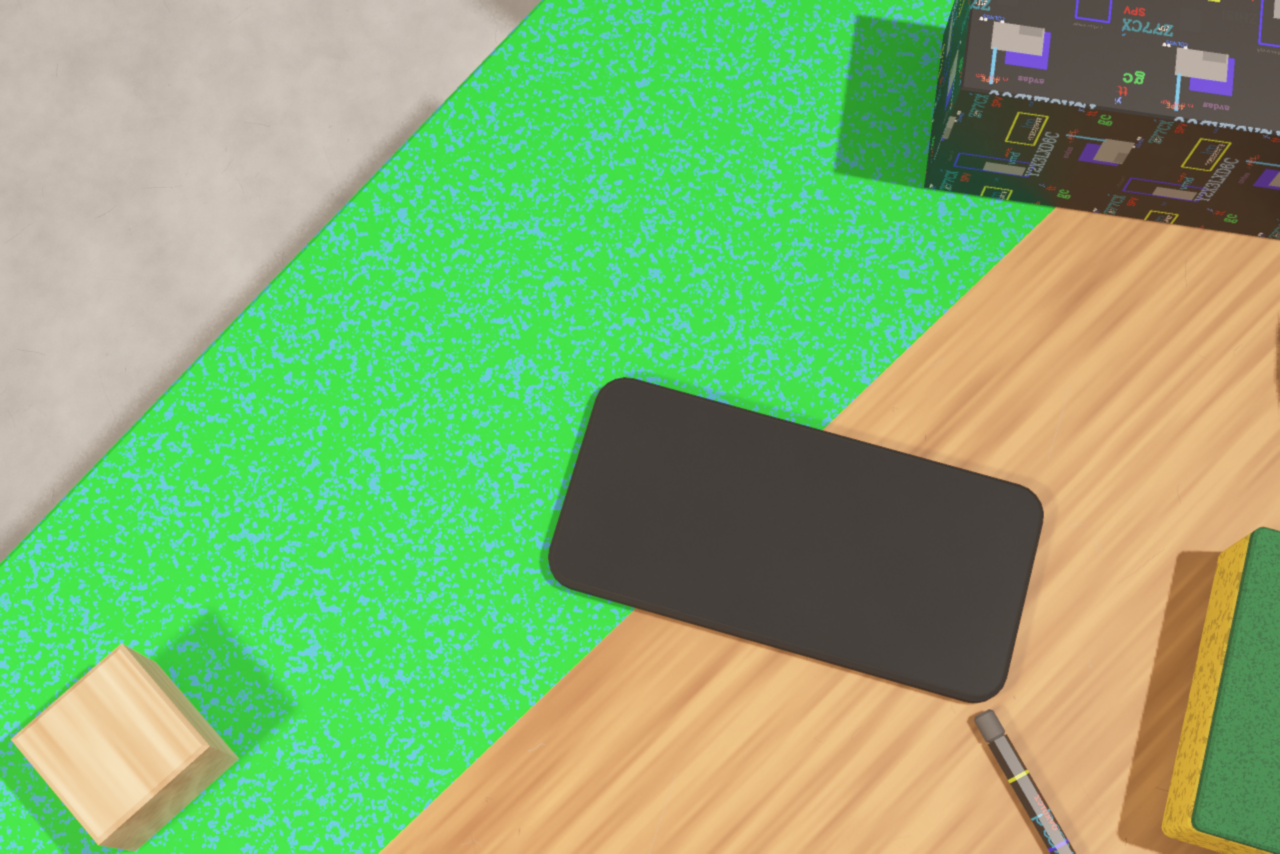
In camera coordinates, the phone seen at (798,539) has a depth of 57.8 centimetres.
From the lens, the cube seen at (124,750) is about 52.6 centimetres away.
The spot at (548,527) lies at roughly 58.8 centimetres from the camera.
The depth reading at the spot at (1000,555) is 57.6 centimetres.
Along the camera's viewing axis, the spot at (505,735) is 56.9 centimetres out.
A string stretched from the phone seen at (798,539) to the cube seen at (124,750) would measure 21.9 centimetres.
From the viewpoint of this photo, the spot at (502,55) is 63.6 centimetres away.
